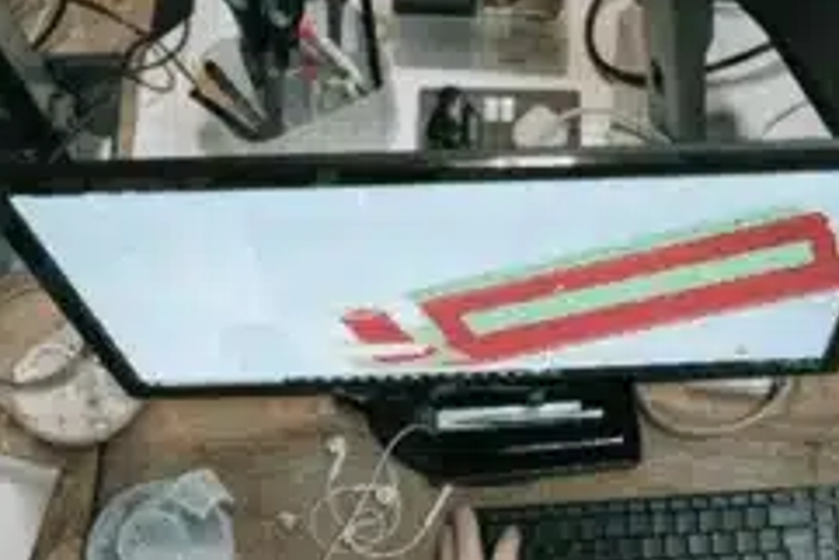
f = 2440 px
(1) Let me check the distance from the monitor stand at pixel column 510, row 429 to the pen holder at pixel column 311, row 106. Use metres. Digits only.
Solution: 0.33
(2) depth of the computer monitor at pixel column 461, row 280
Use metres. Digits only.
Solution: 1.77
(3) Estimate how far from the lens the monitor stand at pixel column 510, row 429 is. Use metres. Digits only.
Solution: 1.99
